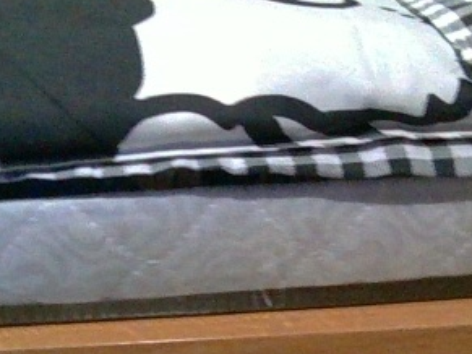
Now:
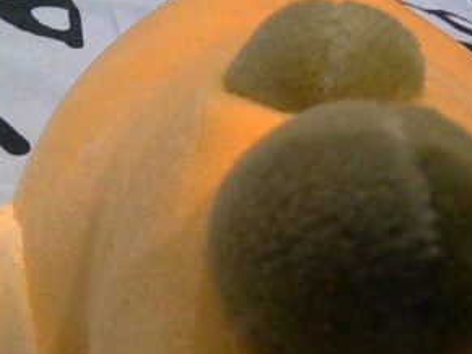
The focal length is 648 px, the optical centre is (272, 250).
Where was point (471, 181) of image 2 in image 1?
out of view
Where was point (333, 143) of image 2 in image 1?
out of view
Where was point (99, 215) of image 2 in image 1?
out of view
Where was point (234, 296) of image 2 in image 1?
out of view
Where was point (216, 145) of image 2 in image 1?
out of view
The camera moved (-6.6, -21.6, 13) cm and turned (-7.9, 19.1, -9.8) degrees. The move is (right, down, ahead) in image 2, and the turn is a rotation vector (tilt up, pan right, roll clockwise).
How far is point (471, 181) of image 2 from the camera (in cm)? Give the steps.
Match in image 1: out of view, so can't triangulate
Depth by eye ≈ 5.8 cm
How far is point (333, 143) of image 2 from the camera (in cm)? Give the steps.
Match in image 1: out of view, so can't triangulate
Depth by eye ≈ 5.9 cm
